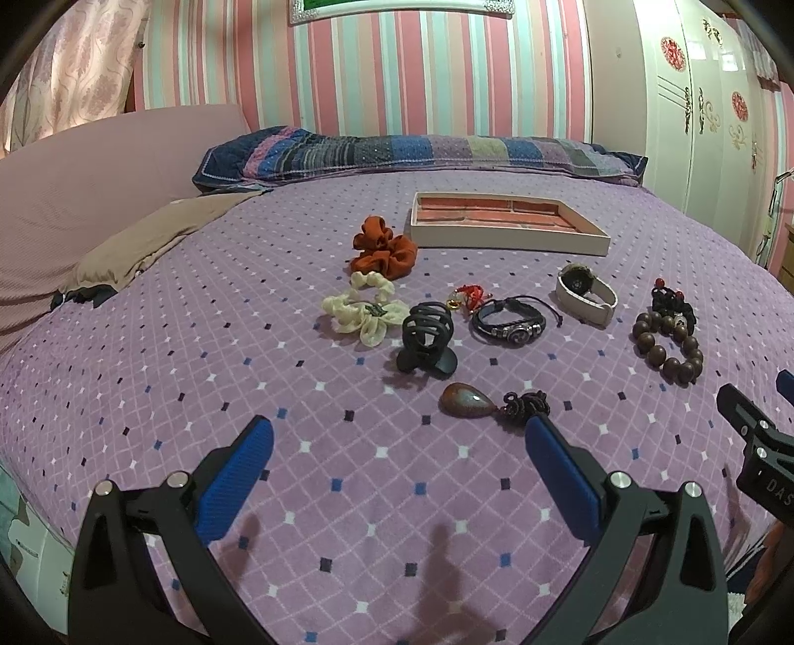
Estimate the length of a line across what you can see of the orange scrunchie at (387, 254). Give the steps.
Actual span ≈ 8.0 cm
Opposite edges: (353, 240), (416, 255)
Apparent span = √((416 - 353)² + (255 - 240)²) = 65 px
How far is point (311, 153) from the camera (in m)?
1.158
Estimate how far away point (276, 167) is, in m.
1.152
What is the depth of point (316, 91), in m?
1.430
